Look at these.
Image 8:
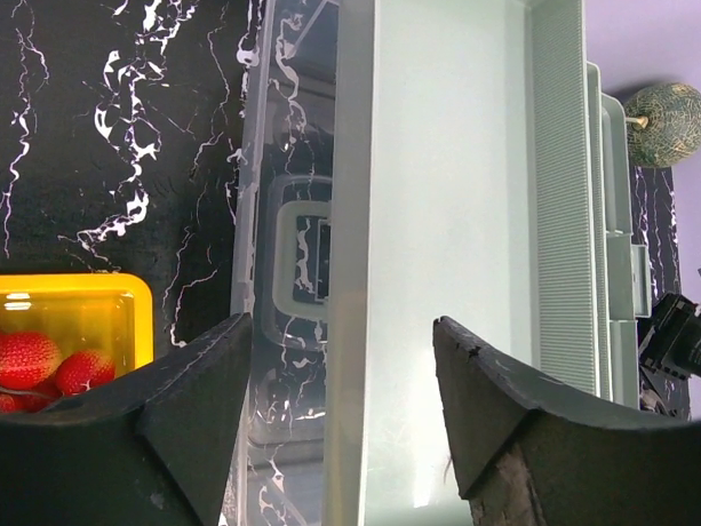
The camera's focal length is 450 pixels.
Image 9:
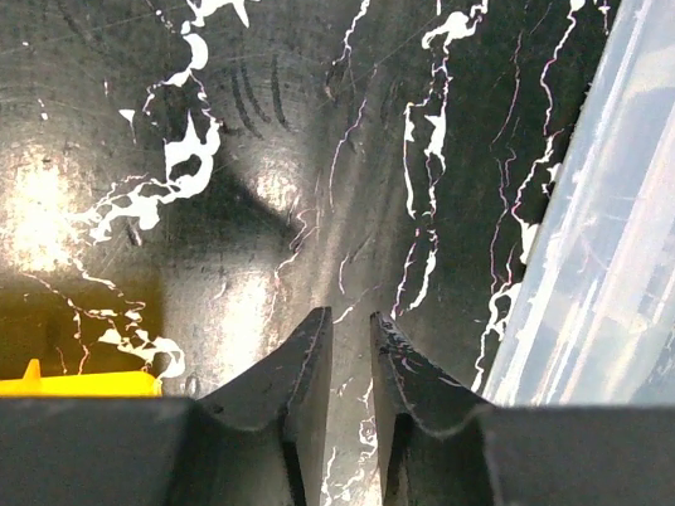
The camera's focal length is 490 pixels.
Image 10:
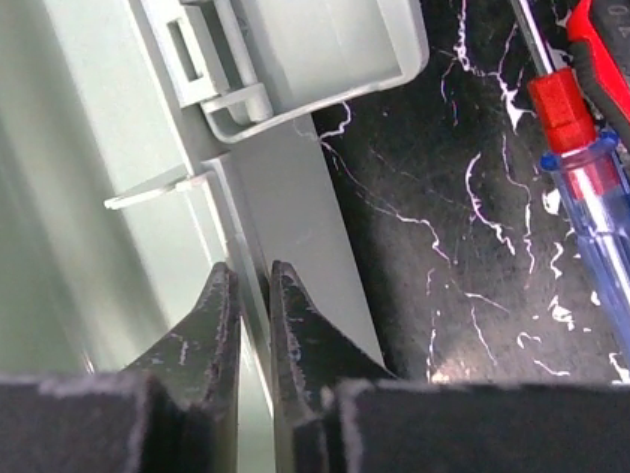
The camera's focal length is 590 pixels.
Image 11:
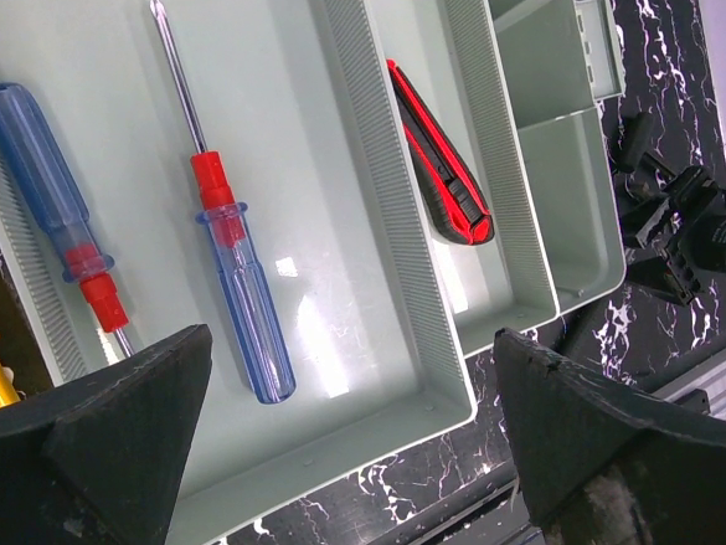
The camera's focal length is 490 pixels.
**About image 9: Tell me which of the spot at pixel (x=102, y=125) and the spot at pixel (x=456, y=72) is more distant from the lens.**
The spot at pixel (x=456, y=72)

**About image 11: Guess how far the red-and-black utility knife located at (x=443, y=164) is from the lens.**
33.2 centimeters

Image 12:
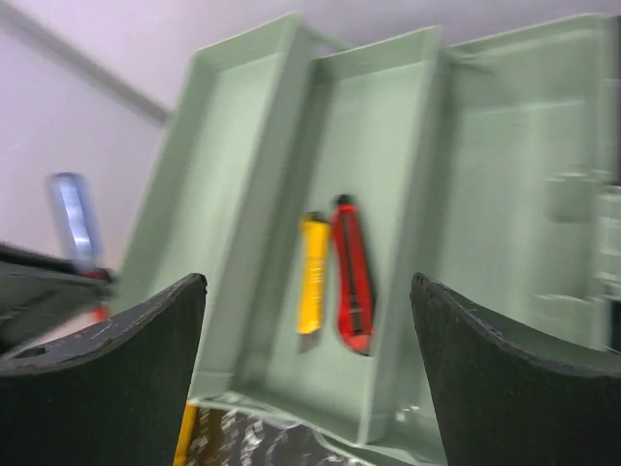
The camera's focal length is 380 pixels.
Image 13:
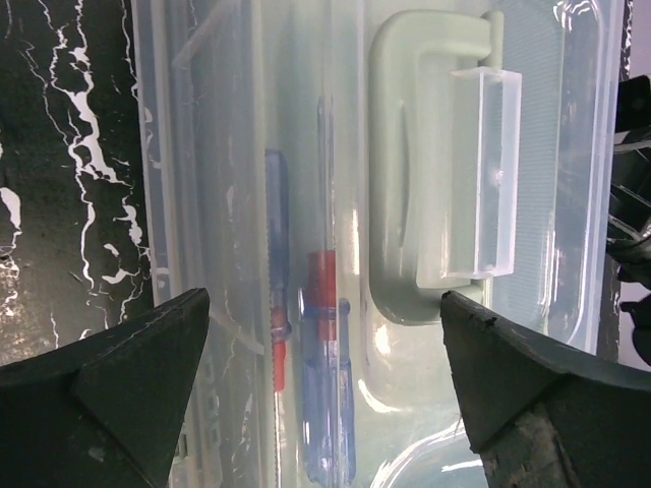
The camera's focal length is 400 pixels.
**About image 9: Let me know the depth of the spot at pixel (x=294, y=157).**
17.3 centimeters

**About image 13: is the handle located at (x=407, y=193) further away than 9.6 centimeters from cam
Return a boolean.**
True

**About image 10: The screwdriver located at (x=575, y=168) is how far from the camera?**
18.8 centimeters

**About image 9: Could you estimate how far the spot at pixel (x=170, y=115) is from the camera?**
15.6 centimeters

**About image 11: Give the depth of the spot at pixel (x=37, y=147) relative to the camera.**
18.9 centimeters

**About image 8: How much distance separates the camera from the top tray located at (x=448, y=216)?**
28.0 centimeters

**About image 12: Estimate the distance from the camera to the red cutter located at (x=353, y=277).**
34.8 centimeters

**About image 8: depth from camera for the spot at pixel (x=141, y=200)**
37.5 centimeters

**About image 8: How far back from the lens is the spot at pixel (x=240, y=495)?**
39.0 centimeters

